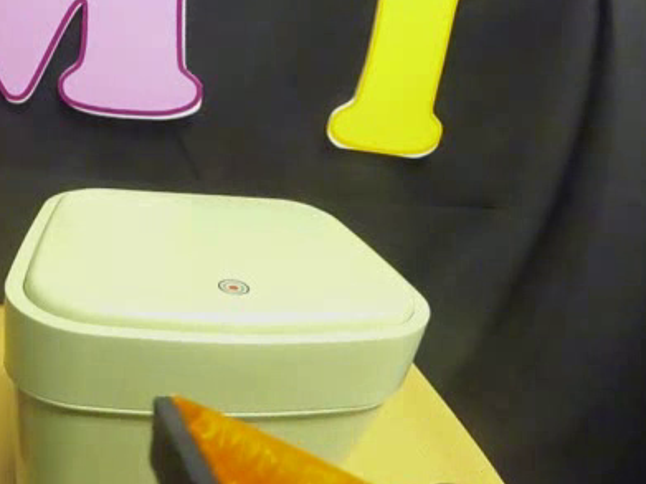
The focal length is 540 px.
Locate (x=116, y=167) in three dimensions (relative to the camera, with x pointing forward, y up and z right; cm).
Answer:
(53.2, 9.1, -22.0)

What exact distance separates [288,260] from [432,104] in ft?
1.413

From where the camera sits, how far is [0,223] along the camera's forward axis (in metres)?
0.529

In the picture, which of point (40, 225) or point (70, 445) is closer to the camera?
point (70, 445)

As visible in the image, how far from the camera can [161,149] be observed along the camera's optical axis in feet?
1.766

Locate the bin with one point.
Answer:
(209,398)

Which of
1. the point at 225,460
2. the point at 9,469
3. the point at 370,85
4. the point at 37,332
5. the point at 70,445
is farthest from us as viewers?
the point at 370,85

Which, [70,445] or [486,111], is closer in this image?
[70,445]

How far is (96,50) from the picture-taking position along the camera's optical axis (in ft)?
1.481

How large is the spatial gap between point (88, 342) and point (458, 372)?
34.03 inches

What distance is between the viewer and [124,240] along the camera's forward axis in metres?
0.258

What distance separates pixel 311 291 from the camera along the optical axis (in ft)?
0.802

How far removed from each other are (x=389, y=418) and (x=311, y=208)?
1.164 ft

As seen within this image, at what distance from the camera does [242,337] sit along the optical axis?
206mm

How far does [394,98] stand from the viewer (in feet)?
1.986

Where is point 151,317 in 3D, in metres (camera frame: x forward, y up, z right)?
(0.197, -0.034, -0.065)

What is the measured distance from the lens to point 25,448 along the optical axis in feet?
0.711

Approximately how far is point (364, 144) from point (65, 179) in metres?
0.349
